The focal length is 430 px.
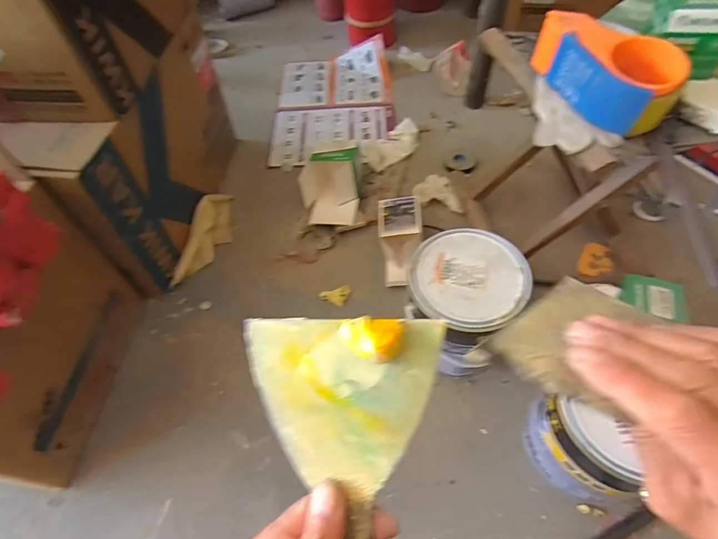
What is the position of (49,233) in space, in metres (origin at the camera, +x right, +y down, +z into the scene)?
(-0.318, -0.038, 0.446)

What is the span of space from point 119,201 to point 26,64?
0.181 m

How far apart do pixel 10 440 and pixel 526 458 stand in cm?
63.8

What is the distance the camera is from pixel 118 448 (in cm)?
62.7

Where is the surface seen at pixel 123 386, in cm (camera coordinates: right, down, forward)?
(-36.7, 18.2, 67.5)

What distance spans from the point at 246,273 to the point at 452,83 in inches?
26.64

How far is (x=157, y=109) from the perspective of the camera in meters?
0.663

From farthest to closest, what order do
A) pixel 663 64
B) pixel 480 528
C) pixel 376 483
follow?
pixel 480 528 → pixel 663 64 → pixel 376 483

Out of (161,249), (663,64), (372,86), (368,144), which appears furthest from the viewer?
(372,86)

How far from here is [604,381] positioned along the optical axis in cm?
20.0

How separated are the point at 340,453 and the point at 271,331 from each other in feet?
0.278

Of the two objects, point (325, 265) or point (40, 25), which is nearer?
point (40, 25)

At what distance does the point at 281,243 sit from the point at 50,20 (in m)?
0.451

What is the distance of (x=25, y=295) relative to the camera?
417mm

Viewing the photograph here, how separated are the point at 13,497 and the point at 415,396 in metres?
0.632

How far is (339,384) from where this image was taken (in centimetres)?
26.3

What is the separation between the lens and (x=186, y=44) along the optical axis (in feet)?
2.366

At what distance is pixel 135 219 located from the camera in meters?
0.635

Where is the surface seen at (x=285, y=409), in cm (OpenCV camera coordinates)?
(-4.5, 8.6, 26.7)

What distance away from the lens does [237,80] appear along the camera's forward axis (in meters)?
1.093

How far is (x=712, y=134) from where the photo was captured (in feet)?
1.588

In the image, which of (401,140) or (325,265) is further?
(401,140)

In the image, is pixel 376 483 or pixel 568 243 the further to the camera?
pixel 568 243
